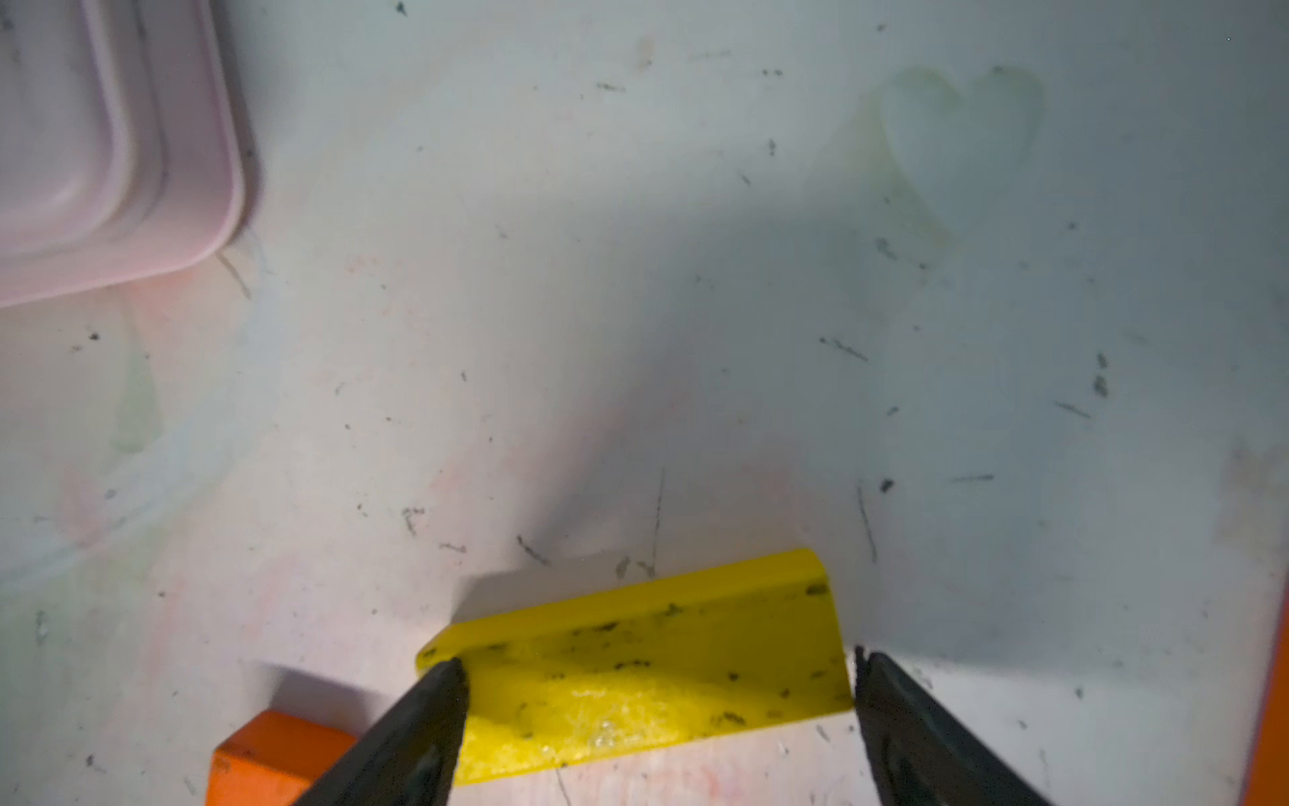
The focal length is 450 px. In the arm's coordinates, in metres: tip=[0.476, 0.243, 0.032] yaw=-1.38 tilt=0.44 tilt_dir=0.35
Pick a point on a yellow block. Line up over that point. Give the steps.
Yellow block: pixel (648, 671)
Where the gripper would land: (653, 676)
Offset right in the picture: about -0.001 m
Offset up in the picture: about 0.002 m
Picture right, in the arm's axes = (cos(yaw), sin(yaw)) = (cos(-1.38), sin(-1.38)) = (0.190, -0.982)
Picture up, in the arm's axes = (-sin(yaw), cos(yaw)) = (0.982, 0.190)
Move = offset right * picture right + offset up * picture up = -0.001 * (0.190, -0.982) + 0.002 * (0.982, 0.190) = (0.002, 0.001) m
Goal = tip + move = (0.476, 0.243) + (0.002, 0.001) = (0.478, 0.244) m
Distance to move = sqrt(0.002^2 + 0.001^2) = 0.002 m
Lined up before the move (within 0.02 m)? 0.002 < 0.02, so yes
